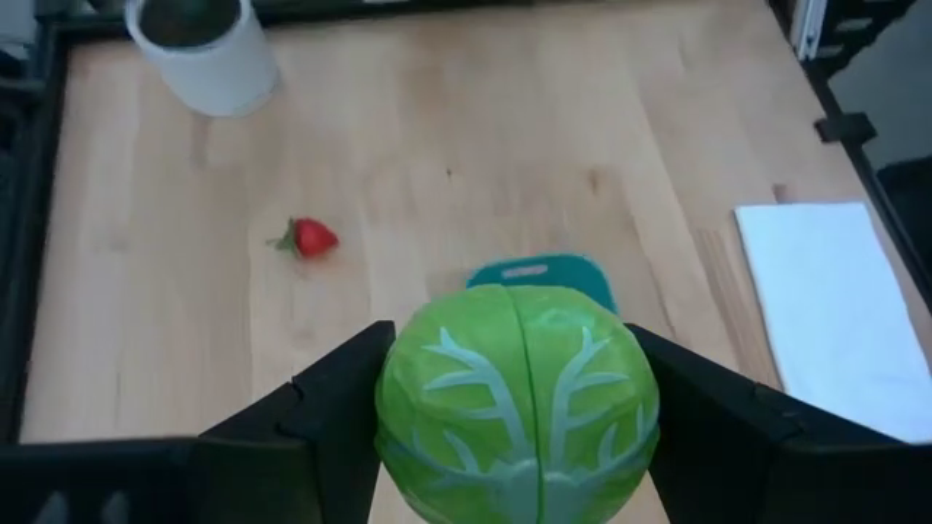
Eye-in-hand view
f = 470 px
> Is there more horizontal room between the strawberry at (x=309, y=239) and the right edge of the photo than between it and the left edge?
yes
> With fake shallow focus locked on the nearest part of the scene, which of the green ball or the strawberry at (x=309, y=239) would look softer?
the strawberry
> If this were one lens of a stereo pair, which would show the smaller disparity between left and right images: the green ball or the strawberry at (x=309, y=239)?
the strawberry
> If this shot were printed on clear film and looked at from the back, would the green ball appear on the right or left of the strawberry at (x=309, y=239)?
left
